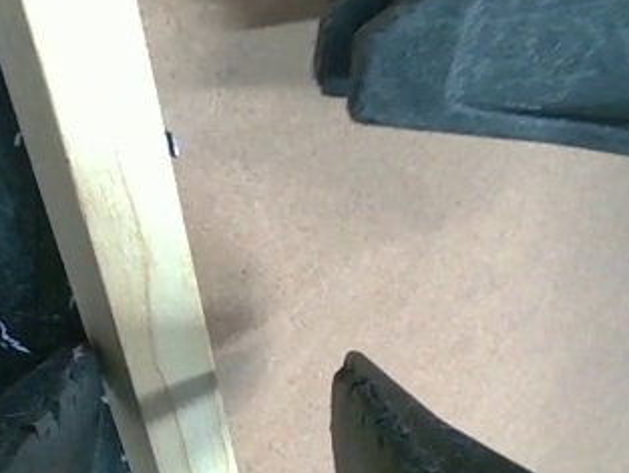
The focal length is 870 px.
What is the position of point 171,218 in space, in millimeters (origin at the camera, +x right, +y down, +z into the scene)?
(-22, -3, 134)

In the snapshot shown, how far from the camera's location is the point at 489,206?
20.3 cm

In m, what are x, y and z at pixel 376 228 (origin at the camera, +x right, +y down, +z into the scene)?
(0.012, -0.002, 0.179)

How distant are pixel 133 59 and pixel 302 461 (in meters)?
0.112

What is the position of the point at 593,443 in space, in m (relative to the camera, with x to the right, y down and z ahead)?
(0.094, 0.071, 0.306)

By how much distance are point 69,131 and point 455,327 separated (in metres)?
0.125

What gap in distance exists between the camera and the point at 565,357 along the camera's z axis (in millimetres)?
262

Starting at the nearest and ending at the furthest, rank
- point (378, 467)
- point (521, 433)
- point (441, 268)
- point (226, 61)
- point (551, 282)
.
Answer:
point (378, 467), point (226, 61), point (441, 268), point (551, 282), point (521, 433)

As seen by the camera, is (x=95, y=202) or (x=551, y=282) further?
(x=551, y=282)

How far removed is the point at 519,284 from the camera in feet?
0.743

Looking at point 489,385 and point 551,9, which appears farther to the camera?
point 489,385

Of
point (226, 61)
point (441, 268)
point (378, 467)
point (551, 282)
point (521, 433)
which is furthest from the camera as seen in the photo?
point (521, 433)

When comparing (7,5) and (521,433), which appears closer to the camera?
(7,5)

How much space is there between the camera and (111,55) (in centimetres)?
11.5

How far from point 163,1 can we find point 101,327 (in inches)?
2.05

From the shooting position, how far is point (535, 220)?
0.218 metres

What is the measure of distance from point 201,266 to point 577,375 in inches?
6.36

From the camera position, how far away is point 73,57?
0.111m

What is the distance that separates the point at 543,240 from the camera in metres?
0.225

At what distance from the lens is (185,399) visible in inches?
5.99

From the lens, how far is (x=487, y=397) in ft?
0.789

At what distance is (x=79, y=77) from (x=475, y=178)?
4.16 inches
